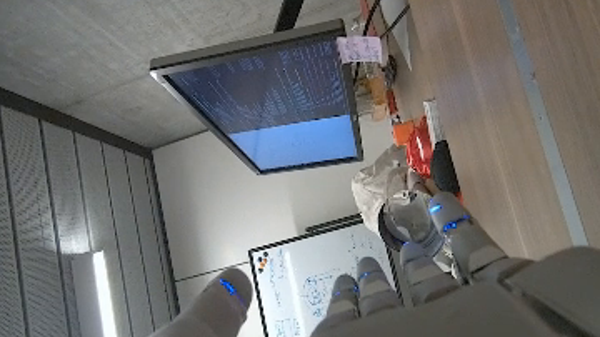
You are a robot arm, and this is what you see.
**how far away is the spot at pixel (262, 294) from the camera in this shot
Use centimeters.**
202.1 centimeters

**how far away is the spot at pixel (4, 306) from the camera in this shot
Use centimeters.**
134.3 centimeters

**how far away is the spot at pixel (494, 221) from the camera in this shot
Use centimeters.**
38.8 centimeters

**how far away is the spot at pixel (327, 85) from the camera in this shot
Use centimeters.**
81.7 centimeters

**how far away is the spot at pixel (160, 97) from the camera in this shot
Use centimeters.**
206.4 centimeters

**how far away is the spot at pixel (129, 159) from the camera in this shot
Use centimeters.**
236.6 centimeters

